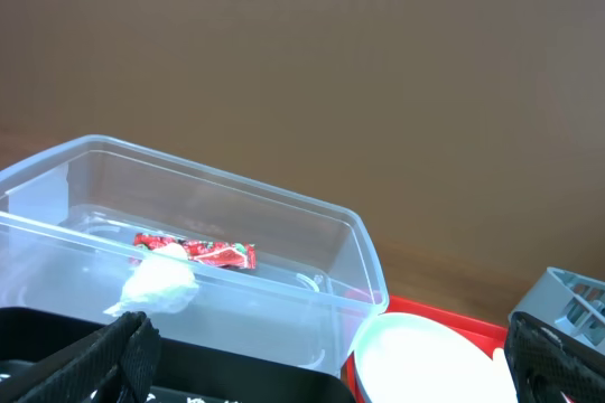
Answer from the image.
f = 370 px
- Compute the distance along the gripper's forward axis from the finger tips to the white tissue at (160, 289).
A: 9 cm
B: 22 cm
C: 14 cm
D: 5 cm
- C
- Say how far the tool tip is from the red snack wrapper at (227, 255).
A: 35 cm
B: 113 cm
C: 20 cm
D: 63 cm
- A
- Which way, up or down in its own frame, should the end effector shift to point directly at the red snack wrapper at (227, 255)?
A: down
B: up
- A
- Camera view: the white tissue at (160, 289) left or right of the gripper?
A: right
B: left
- B
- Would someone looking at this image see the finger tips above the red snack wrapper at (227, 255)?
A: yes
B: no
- B
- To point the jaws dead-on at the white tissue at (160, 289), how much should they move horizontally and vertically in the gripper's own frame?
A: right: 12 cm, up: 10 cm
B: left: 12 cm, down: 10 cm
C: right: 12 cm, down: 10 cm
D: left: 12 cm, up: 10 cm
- B
